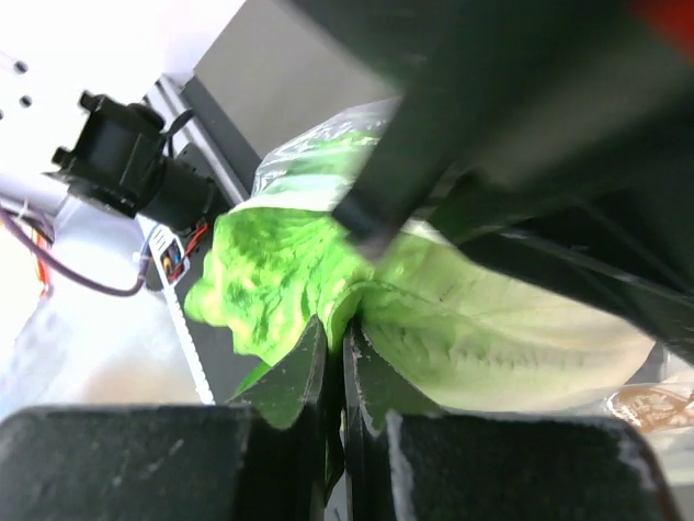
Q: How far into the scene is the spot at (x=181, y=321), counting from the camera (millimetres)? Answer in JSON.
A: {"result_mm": 411}
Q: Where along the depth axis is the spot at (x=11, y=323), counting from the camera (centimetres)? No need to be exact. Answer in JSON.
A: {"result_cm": 62}
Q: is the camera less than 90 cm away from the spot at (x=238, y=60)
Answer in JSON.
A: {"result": true}
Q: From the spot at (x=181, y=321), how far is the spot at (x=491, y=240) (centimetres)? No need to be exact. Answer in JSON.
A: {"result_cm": 37}
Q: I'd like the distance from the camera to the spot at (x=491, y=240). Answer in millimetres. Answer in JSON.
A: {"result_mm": 100}
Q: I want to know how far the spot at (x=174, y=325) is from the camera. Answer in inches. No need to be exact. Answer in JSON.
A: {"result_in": 16}
